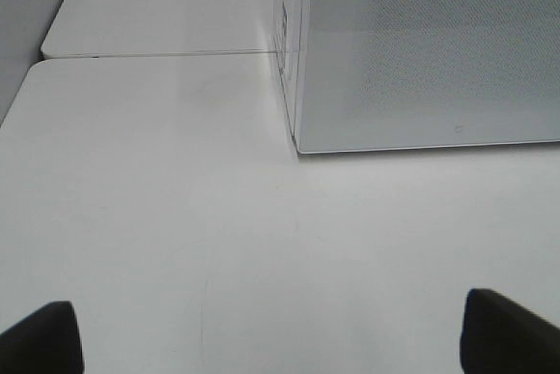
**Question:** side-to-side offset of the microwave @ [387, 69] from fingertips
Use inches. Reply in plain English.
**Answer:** The TCP must translate sideways to align with the microwave, by 4.9 inches to the right.

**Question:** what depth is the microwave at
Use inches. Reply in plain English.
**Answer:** The camera sees the microwave at a depth of 18.4 inches.

